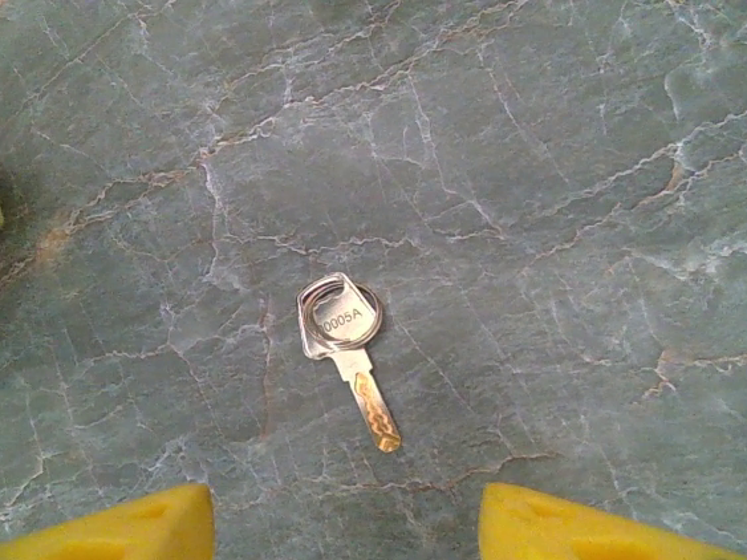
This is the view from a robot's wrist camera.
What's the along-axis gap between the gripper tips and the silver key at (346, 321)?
Estimated 64 mm.
